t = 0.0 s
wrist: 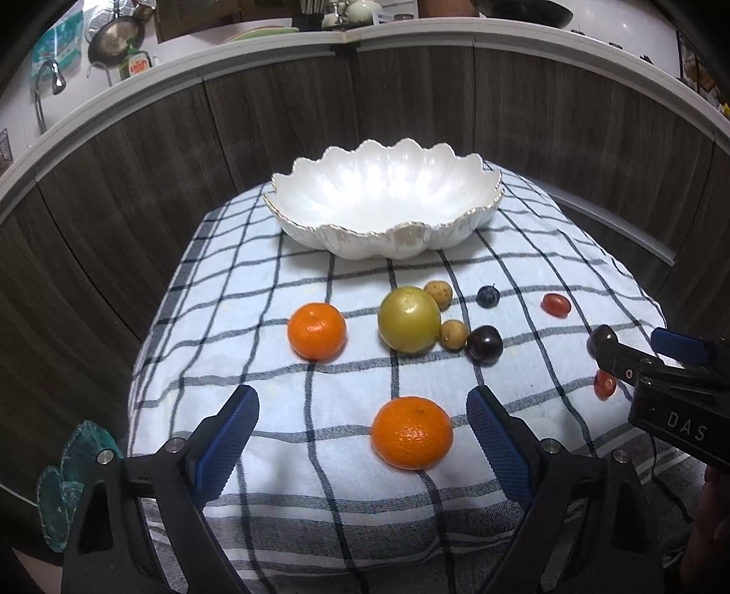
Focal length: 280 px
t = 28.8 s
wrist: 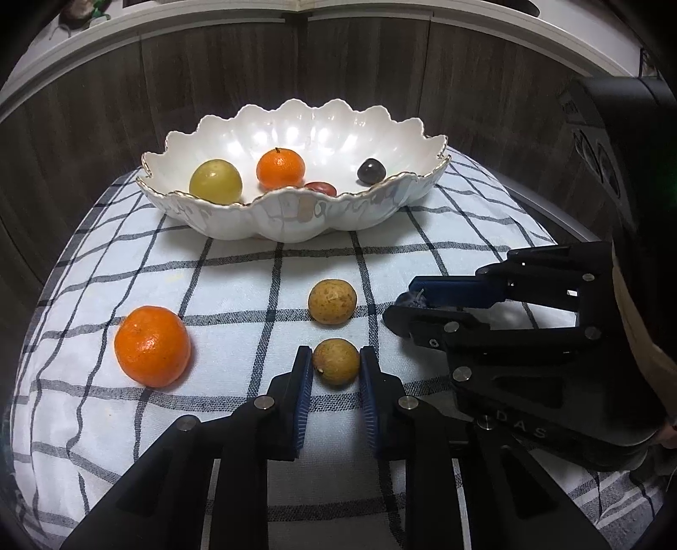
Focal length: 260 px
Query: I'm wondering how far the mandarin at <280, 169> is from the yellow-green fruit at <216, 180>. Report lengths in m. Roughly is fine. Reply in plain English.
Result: The real-world distance between the yellow-green fruit at <216, 180> and the mandarin at <280, 169> is approximately 0.06 m.
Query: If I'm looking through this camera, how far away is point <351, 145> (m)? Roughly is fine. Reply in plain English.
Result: From the look of it, point <351, 145> is 0.29 m from the camera.
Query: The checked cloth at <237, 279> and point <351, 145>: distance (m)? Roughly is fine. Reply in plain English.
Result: In the real scene, the checked cloth at <237, 279> and point <351, 145> are separated by 0.23 m, point to point.
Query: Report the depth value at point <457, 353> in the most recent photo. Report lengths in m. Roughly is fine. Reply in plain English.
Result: The estimated depth of point <457, 353> in the most recent photo from the camera is 0.09 m.
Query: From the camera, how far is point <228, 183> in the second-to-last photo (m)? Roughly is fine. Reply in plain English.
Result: Relative to the camera, point <228, 183> in the second-to-last photo sits at a depth of 0.54 m.
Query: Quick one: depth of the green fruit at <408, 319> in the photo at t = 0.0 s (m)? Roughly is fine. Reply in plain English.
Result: From the lens, the green fruit at <408, 319> in the photo at t = 0.0 s is about 0.19 m away.
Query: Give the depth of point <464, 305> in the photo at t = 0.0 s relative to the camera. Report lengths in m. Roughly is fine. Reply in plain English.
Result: Relative to the camera, point <464, 305> in the photo at t = 0.0 s sits at a depth of 0.24 m.
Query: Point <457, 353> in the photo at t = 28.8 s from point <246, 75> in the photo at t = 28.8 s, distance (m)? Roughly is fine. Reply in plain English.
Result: The estimated distance from point <246, 75> in the photo at t = 28.8 s to point <457, 353> in the photo at t = 28.8 s is 0.72 m.
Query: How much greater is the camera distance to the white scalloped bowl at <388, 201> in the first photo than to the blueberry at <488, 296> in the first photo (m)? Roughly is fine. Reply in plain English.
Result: The difference in camera distance, the white scalloped bowl at <388, 201> in the first photo minus the blueberry at <488, 296> in the first photo, is 0.15 m.
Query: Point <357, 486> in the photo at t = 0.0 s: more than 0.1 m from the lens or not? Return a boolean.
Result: True
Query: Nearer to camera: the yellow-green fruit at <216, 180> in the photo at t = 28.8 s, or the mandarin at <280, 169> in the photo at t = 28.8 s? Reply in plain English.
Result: Of the mandarin at <280, 169> in the photo at t = 28.8 s and the yellow-green fruit at <216, 180> in the photo at t = 28.8 s, the one nearer the lens is the yellow-green fruit.
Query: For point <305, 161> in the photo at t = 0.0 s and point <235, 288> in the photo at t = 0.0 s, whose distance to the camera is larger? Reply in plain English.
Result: Between point <305, 161> in the photo at t = 0.0 s and point <235, 288> in the photo at t = 0.0 s, the greater distance from the camera belongs to point <305, 161> in the photo at t = 0.0 s.
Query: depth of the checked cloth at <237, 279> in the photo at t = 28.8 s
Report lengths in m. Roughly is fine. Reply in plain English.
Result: The z-distance from the camera to the checked cloth at <237, 279> in the photo at t = 28.8 s is 0.17 m.
